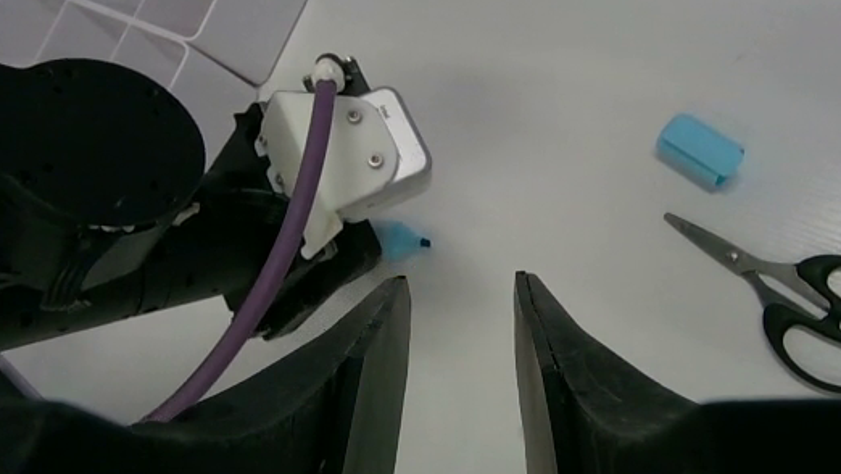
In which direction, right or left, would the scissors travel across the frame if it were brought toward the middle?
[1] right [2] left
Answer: [2] left
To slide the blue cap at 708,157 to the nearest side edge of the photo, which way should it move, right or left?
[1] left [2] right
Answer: [2] right
